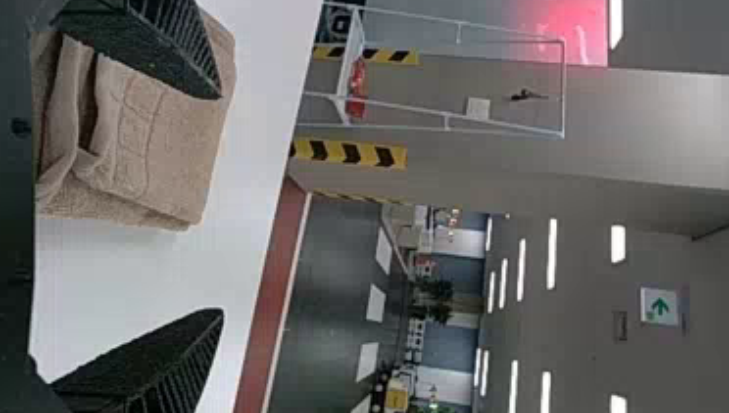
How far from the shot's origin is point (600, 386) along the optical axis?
13.013ft

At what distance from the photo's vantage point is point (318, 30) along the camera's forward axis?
2.67 meters

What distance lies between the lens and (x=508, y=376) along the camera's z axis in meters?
8.32

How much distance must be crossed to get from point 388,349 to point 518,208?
7.26 metres

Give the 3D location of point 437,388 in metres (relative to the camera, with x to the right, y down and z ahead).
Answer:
(1.958, 4.831, 11.189)

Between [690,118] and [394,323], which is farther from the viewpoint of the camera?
[394,323]

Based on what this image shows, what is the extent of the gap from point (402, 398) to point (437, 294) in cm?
593.6

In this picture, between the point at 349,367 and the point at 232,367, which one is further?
the point at 349,367

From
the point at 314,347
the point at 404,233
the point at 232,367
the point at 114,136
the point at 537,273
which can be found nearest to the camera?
the point at 114,136

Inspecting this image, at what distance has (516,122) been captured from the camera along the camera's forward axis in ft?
7.46

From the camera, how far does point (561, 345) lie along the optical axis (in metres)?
5.38

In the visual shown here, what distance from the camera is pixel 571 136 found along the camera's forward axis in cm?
219.2

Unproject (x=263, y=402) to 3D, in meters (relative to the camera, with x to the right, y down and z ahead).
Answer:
(-0.658, 1.288, 2.841)

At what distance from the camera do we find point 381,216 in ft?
22.44

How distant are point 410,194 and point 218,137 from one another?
2464 mm

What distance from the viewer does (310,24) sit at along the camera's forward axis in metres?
0.72

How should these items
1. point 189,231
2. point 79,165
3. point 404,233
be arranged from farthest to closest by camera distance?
1. point 404,233
2. point 189,231
3. point 79,165

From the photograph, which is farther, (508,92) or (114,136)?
(508,92)

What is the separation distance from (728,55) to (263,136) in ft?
10.63

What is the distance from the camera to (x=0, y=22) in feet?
0.32

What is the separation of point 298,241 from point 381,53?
4.817 ft

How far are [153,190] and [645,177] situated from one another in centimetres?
235.7

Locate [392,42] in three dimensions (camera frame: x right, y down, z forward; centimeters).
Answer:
(17.5, -100.0, 256.5)
